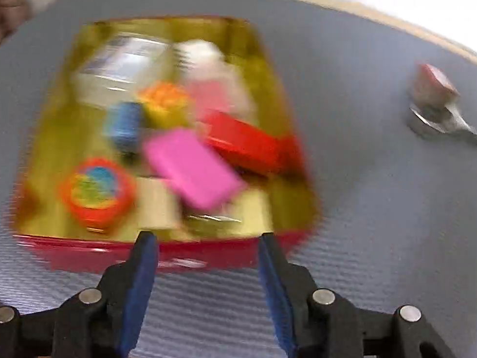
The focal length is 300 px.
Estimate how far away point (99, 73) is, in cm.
23.6
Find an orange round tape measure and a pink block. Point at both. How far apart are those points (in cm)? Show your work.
Orange round tape measure: at (97, 193), depth ~ 18.8 cm
Pink block: at (192, 171), depth ~ 18.4 cm
Gap in the image plane ~ 6.6 cm
Depth gap = 18.8 - 18.4 = 0.4 cm
Straight-line distance = sqrt(gap in the image plane**2 + depth gap**2) = sqrt(6.6**2 + 0.4**2) = 6.6 cm
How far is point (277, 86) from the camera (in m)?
0.22
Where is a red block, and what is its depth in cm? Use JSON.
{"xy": [246, 139], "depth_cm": 21.2}
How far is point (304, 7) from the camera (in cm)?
40.8
